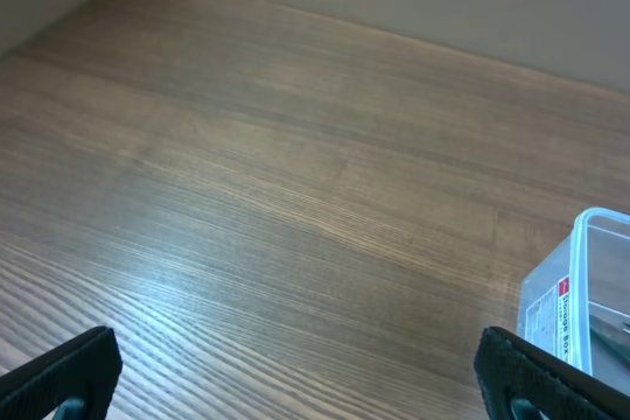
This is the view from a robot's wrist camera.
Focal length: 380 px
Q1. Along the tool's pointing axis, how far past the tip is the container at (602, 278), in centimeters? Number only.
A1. 19.0

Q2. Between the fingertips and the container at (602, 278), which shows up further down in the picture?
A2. the fingertips

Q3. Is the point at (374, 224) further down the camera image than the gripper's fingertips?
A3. no

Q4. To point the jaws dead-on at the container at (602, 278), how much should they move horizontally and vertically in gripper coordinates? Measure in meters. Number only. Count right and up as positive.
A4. [0.255, -0.118]

